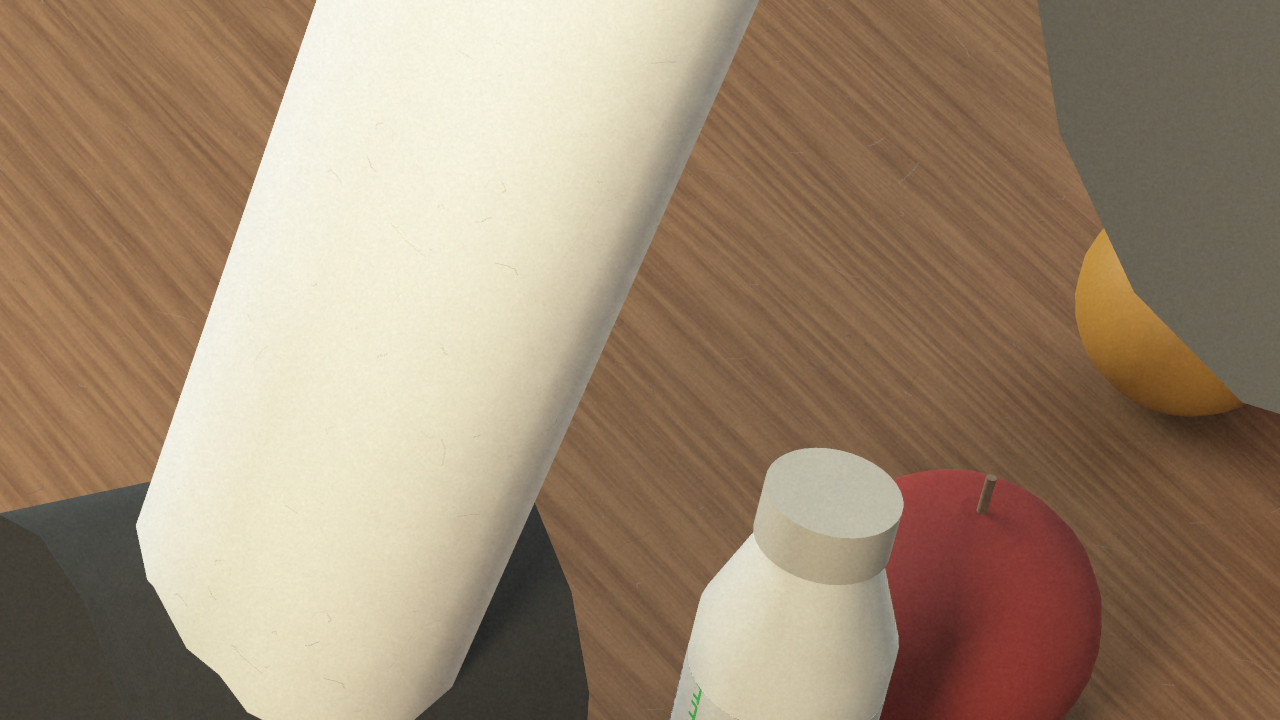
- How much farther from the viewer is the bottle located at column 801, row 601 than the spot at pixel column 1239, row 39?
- 48.1 cm
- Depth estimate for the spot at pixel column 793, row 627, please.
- 96.0 cm
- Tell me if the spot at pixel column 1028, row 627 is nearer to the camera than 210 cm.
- yes
